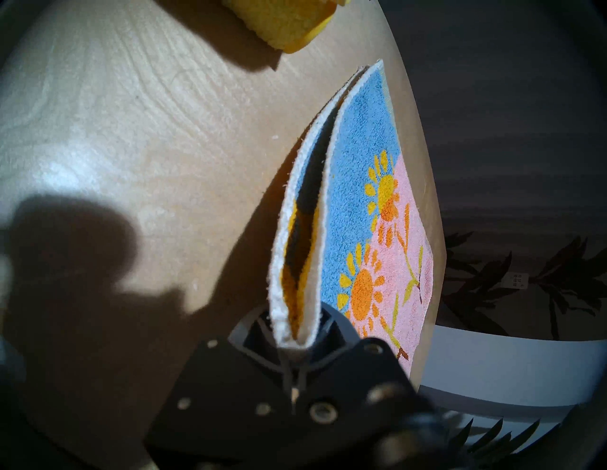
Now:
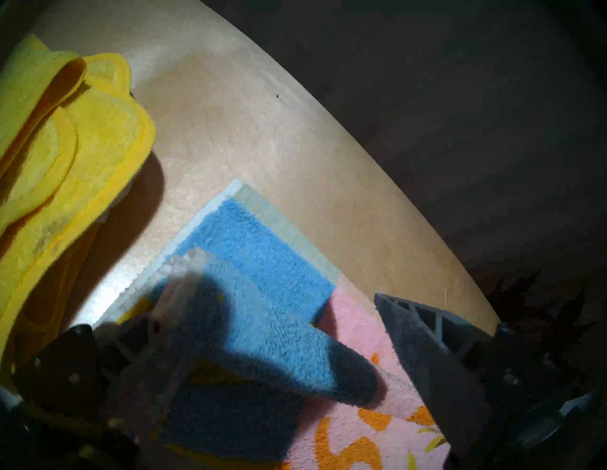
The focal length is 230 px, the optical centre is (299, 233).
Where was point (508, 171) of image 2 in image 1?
[471, 142]
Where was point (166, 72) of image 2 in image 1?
out of view
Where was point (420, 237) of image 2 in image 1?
[420, 140]
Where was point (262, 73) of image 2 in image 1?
out of view
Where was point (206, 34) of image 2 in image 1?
out of view
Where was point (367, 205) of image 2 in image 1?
[402, 97]
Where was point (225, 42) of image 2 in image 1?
out of view
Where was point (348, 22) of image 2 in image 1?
out of view
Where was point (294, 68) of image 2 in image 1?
out of view
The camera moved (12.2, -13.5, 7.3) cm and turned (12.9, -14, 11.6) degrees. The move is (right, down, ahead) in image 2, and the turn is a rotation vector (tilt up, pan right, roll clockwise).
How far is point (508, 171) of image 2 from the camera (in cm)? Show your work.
Same point in image 1: (471, 142)
Lens distortion: too large to triangulate
Estimated depth ≈ 64.1 cm
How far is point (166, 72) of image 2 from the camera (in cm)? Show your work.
Same point in image 1: out of view, so can't triangulate
Estimated depth ≈ 15.6 cm
